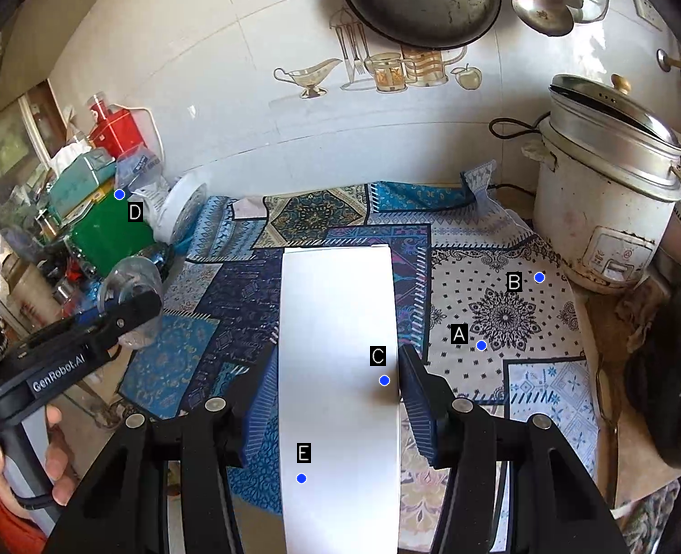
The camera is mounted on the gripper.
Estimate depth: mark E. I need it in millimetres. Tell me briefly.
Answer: Maybe 91 mm.
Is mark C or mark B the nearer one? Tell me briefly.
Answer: Mark C.
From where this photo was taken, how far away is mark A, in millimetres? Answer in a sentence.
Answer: I'd estimate 305 mm.
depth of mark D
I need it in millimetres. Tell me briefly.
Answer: About 506 mm.
